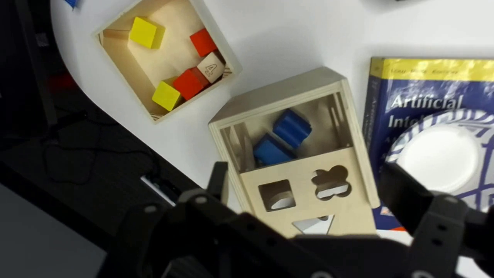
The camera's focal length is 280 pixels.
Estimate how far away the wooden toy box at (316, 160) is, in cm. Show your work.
Real span ≈ 14.2 cm
Opposite edges: (233, 188), (364, 144)
Apparent span = sqrt((364 - 233)^2 + (188 - 144)^2) = 138 px
Depth = focal length * real span / apparent span = 280 * 14.2 / 138 = 28.8 cm
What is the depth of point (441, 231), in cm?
8.9
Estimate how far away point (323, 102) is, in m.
0.396
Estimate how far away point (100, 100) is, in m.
0.441
